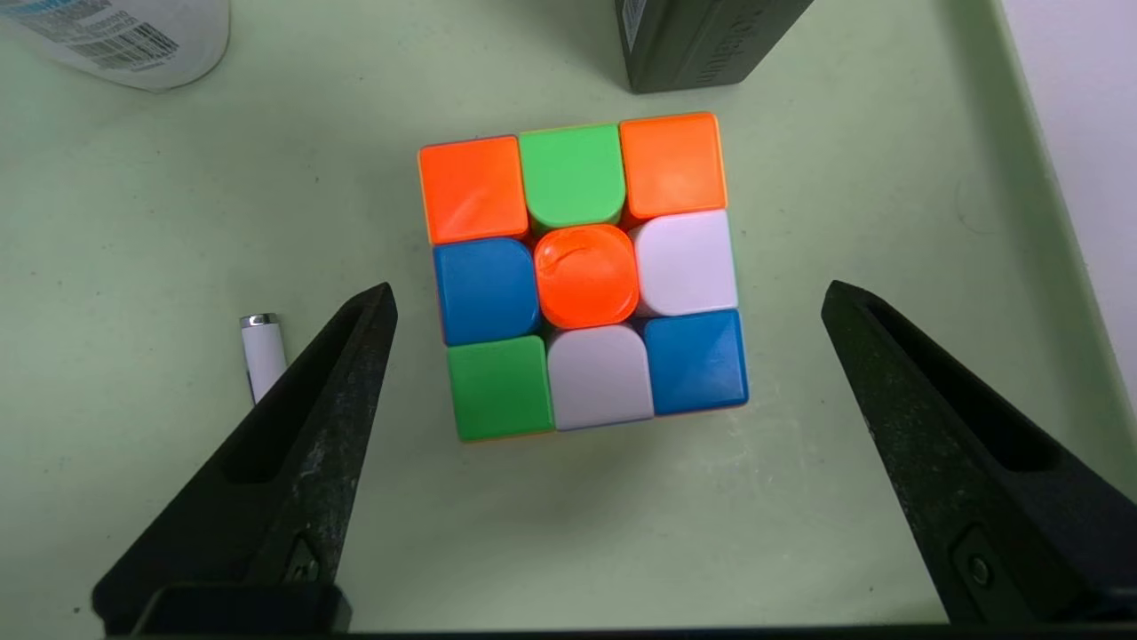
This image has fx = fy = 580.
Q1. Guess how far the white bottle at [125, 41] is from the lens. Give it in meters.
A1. Roughly 0.128 m.

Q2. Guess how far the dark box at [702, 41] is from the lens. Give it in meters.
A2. Roughly 0.128 m.

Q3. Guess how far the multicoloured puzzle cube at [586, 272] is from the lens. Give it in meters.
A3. Roughly 0.101 m.

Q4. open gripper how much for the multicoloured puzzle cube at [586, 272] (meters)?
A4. Maybe 0.052 m.

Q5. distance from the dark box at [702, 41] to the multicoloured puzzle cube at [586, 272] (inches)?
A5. Looks like 2.6 in.

